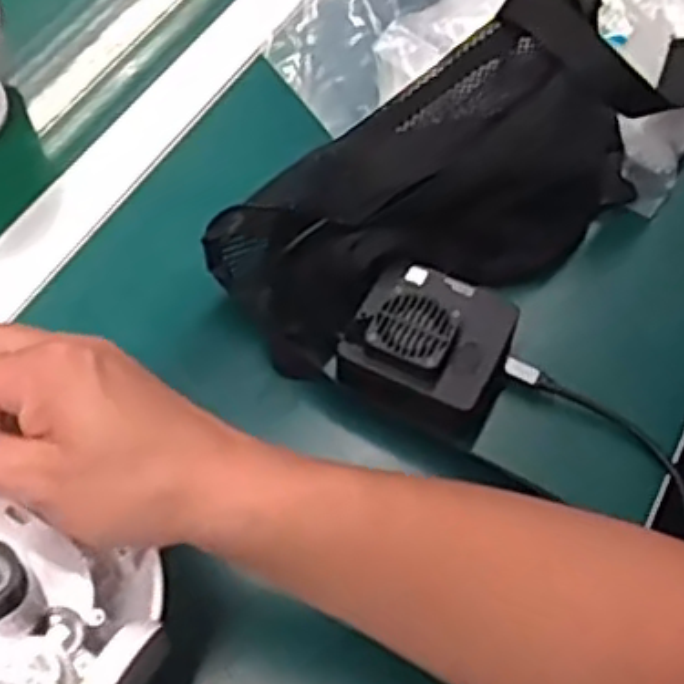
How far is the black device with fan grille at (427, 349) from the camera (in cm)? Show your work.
Edges: (355, 314), (506, 360)
Physical size ≈ 8.3 cm
Size in the image = √((506 - 355)² + (360 - 314)²) = 158 px
Focal length ≈ 1020 px
Depth = focal length × physical size / size in the image = 1020 × 8.3 / 158 = 53.6 cm
